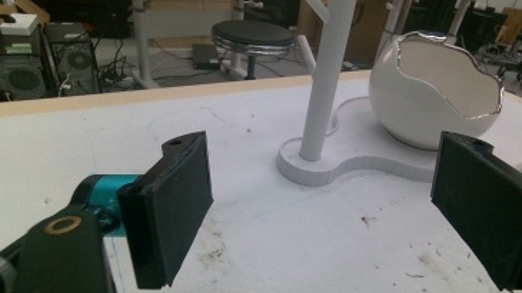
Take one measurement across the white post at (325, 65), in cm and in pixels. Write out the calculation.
Actual size ≈ 1.9 cm
Endpoints: (316, 64), (339, 69)
Size in pixels = √((339 - 316)² + (69 - 64)²) = 24 px
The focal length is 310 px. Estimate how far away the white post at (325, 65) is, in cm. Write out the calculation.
Depth = focal length · actual size / size in pixels = 310 · 1.9 / 24 = 24.5 cm
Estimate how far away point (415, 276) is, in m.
0.21
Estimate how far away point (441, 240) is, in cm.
24.0
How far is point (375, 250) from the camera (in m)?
0.22
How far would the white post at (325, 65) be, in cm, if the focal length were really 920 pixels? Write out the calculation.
Depth = focal length · actual size / size in pixels = 920 · 1.9 / 24 = 72.8 cm
